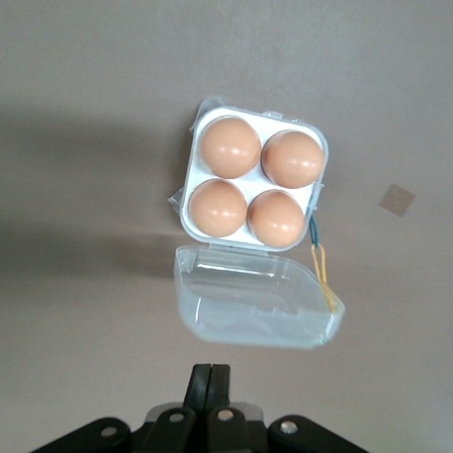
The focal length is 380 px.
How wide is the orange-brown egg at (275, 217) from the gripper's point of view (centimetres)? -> 4.3 centimetres
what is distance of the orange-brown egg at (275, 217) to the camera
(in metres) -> 0.277 metres
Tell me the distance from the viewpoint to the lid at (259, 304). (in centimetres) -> 22.7 centimetres
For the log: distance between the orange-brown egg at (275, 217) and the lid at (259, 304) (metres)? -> 0.075 metres
